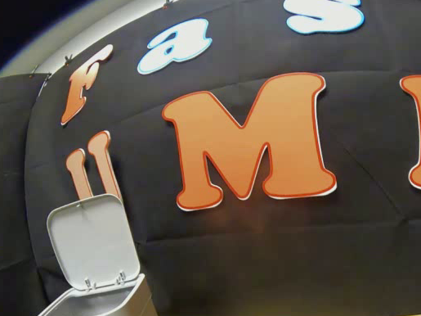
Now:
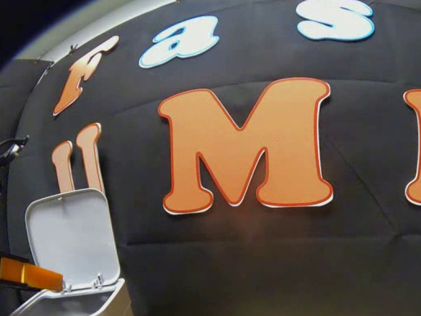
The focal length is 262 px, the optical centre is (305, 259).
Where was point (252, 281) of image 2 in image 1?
[266, 270]
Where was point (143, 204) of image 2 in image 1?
[158, 203]
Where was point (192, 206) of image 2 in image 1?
[204, 202]
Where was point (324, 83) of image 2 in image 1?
[318, 76]
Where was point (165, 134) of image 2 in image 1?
[171, 137]
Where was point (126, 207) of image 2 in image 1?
[142, 207]
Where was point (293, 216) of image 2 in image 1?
[301, 206]
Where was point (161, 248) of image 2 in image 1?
[178, 243]
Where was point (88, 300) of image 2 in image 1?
[112, 296]
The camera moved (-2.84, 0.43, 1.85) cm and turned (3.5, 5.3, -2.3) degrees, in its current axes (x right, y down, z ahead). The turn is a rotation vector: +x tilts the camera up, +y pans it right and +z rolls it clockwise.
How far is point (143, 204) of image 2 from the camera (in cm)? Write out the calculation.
Same point in image 1: (158, 203)
Lens distortion: too large to triangulate
Depth by eye ≈ 46.6 cm
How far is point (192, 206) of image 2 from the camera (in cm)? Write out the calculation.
Same point in image 1: (204, 202)
Lens distortion: too large to triangulate
Depth by eye ≈ 46.3 cm
